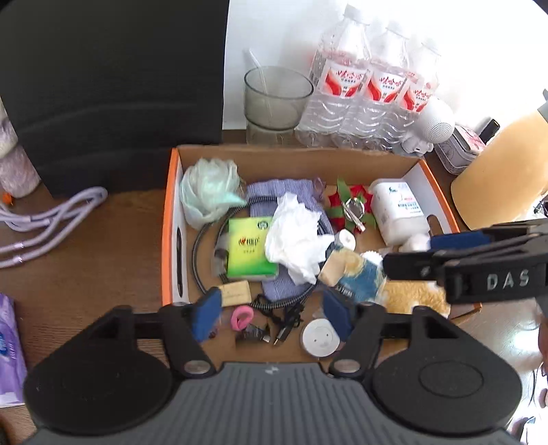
### Taking 8.6 centimetres as the threshold, is the black paper bag at (113,86) beyond it from the camera? Write 1 for yes and 0 for no.
1

### How much greater is the camera distance to the white round speaker at (435,120) than to the white round disc at (320,339)? Use cm.
8.2

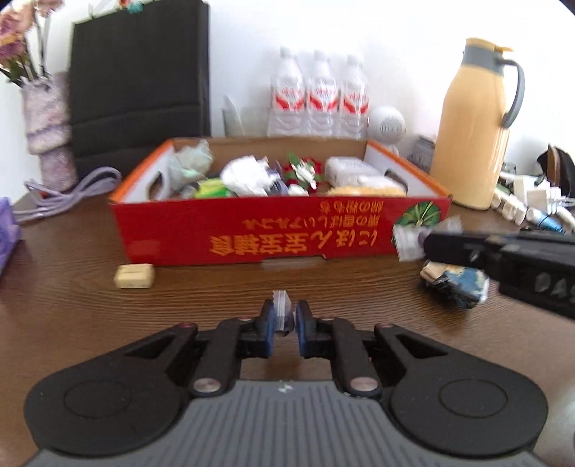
### Taking 10 centimetres as the threshold, is the red cardboard box at (251,232) beyond it from the camera? Write 1 for yes and 0 for no.
1

### How much greater is the camera distance to the spot at pixel (471,209) than to the spot at pixel (167,316)? Use cm.
19.8

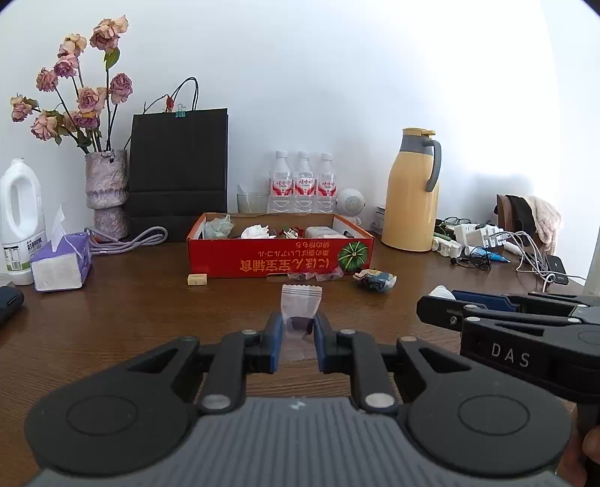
### Taking 70 centimetres as the threshold, is the red box at (262,262) beyond it from the camera? Write 1 for yes and 0 for no.
0

### How much greater is the camera distance to the spot at pixel (243,106) than to the small wrappers at (315,276)? Use cm.
19.3

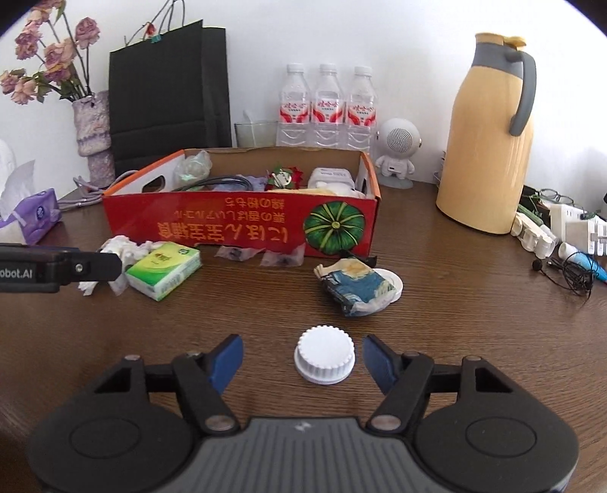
### Taking 10 centimetres as the threshold, is the red cardboard box at (242,227) beyond it from the camera? Write 1 for yes and 0 for no.
1

### How much greater is the camera distance to the blue-patterned wrapper at (357,288) than to the ribbed white plastic cap at (325,359)? Use cm.
4.7

